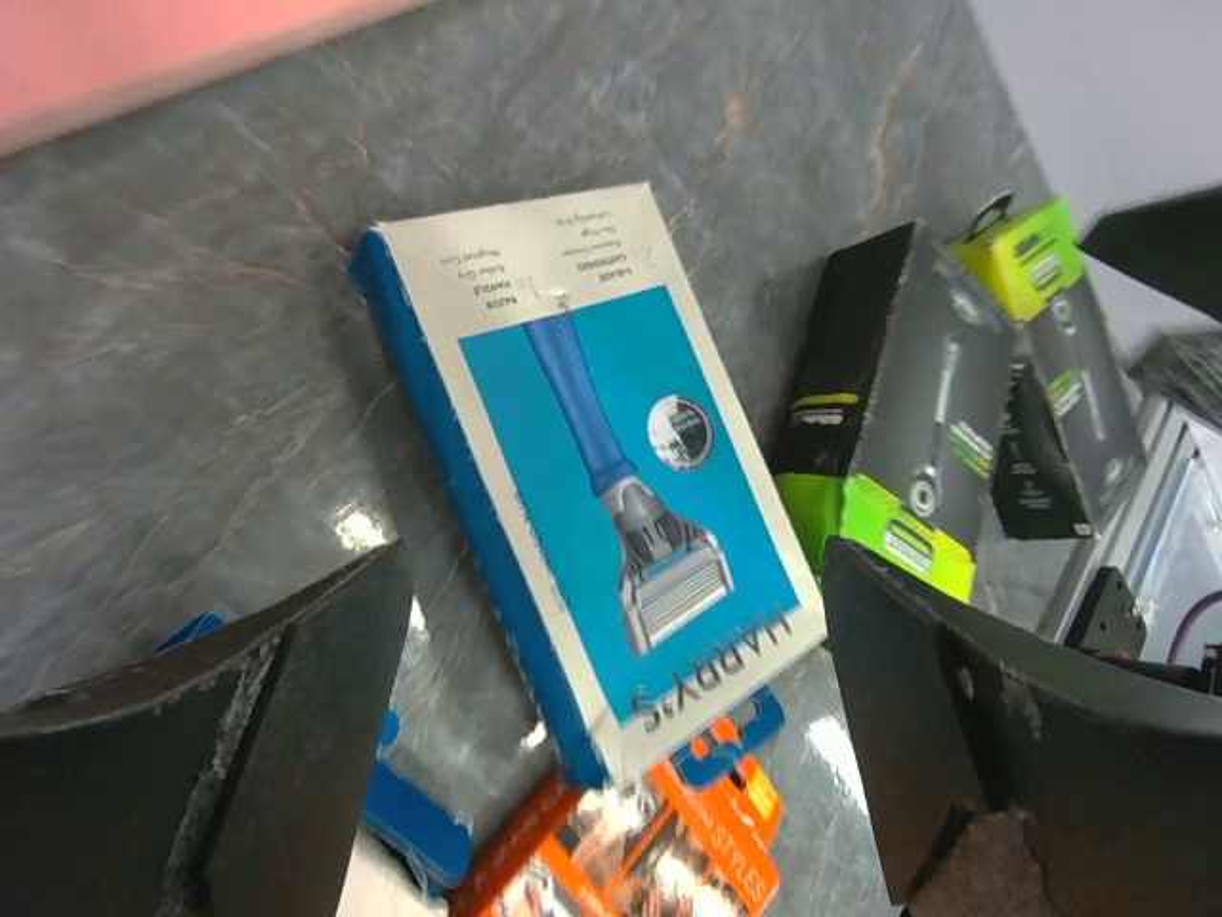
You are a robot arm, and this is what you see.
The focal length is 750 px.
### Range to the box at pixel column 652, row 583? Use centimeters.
25.5 centimeters.

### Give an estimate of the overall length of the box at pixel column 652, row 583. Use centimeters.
18.6 centimeters.

